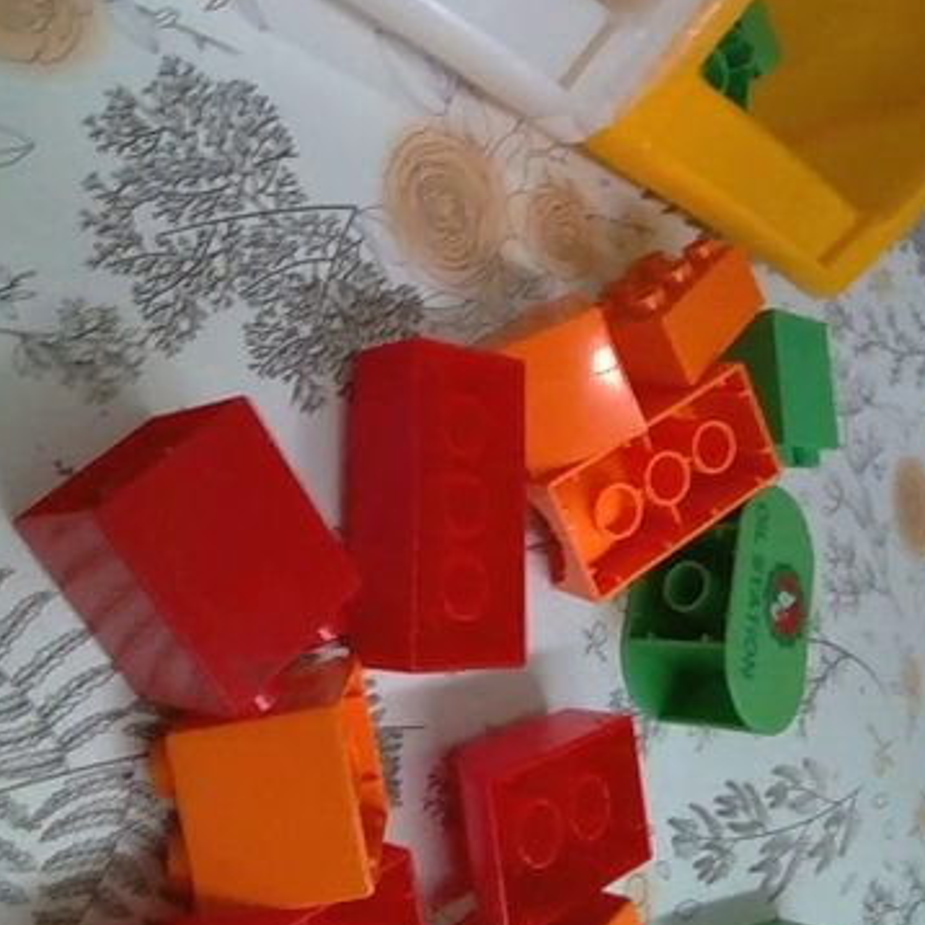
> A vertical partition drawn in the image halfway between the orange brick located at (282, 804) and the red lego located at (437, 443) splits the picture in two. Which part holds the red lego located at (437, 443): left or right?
Right.
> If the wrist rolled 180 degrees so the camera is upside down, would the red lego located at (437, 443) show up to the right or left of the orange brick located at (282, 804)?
Left.
